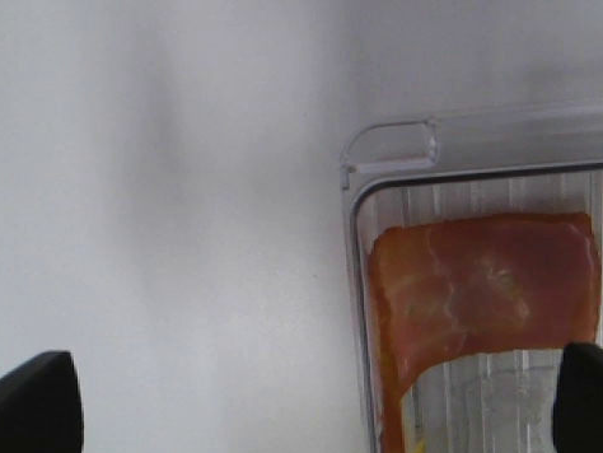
The depth of the spot at 143,155 is 18.7 cm.
Of the spot at 213,376 and the spot at 590,46, the lower depth value goes to the spot at 590,46.
Measured from the camera, the spot at 448,186 is 18.4 cm away.
The camera sees the spot at 248,278 at a depth of 19.4 cm.
Taking depth into account, the spot at 448,186 and the spot at 248,278 are 6.6 cm apart.
The distance between the lens and the spot at 122,112 is 18.4 cm.
